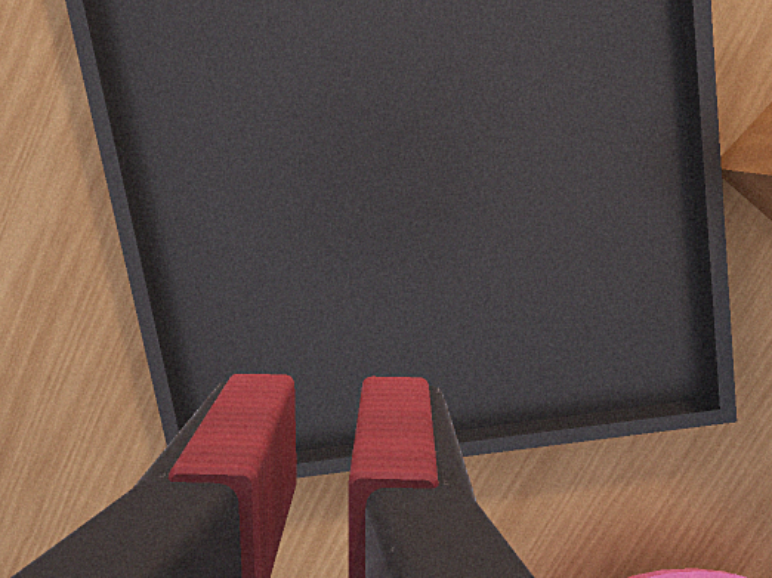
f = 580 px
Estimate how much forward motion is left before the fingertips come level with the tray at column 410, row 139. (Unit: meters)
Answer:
Roughly 0.163 meters ahead of the tips.
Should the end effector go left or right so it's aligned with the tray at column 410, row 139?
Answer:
My answer: right.
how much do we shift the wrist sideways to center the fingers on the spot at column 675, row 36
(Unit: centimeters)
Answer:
For the spot at column 675, row 36: 11.8 centimeters right.
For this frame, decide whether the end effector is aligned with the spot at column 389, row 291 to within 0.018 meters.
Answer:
nope
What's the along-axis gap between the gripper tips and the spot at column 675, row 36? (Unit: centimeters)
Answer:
16.5 centimeters forward.
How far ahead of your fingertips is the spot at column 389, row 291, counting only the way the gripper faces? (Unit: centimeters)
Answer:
Looks like 16.1 centimeters.
